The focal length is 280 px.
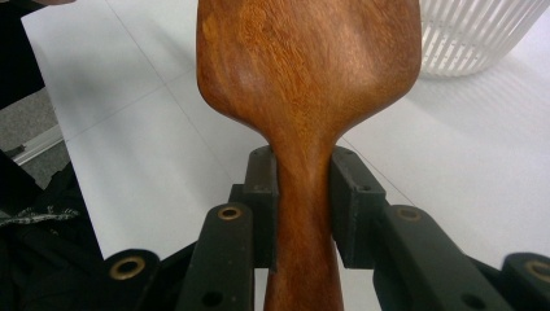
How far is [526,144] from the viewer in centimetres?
20.6

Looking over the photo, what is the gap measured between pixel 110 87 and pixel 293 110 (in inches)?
10.96

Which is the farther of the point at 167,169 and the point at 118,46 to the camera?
the point at 118,46

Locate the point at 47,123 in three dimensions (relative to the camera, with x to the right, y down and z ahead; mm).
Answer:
(-967, -134, 1190)

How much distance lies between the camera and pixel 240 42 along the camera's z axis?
0.285 feet

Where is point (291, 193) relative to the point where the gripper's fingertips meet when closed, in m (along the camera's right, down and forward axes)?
(-0.004, 0.006, -0.023)

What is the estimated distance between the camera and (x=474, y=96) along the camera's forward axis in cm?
23.1

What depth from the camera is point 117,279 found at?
54 millimetres

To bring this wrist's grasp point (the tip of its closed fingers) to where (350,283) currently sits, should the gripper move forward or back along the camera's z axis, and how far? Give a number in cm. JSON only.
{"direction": "forward", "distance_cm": 6.5}

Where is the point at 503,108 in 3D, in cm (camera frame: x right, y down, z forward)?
(18.3, -3.7, 22.3)

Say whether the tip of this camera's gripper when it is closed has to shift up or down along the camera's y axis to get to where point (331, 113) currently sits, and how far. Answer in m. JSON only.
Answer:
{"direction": "up", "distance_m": 0.019}

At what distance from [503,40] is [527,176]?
100mm

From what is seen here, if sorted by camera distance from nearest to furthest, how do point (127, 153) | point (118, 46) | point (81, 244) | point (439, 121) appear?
point (439, 121), point (127, 153), point (81, 244), point (118, 46)

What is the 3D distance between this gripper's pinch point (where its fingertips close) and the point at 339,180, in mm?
31

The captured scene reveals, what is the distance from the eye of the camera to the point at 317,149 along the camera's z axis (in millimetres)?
89

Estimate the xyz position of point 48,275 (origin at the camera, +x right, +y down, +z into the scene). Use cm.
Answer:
(-17.5, 9.3, 21.7)

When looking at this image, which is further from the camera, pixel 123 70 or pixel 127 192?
pixel 123 70

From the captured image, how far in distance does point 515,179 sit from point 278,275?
0.658 ft

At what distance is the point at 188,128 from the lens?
0.25 meters

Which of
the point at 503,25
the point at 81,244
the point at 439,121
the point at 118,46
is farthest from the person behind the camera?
the point at 118,46

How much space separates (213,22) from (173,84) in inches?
8.34

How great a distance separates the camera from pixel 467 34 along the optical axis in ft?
0.66

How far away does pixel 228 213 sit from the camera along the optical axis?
0.231 feet

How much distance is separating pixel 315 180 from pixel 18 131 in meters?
1.55

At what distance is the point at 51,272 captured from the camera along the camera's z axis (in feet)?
0.72
